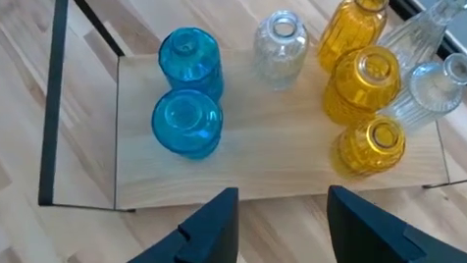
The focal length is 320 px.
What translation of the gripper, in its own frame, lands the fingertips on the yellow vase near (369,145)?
0.097 m right, then 0.050 m down, then 0.187 m forward
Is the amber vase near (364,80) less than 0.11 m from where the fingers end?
No
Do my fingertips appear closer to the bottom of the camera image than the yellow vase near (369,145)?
Yes
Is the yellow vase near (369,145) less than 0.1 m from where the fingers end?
No
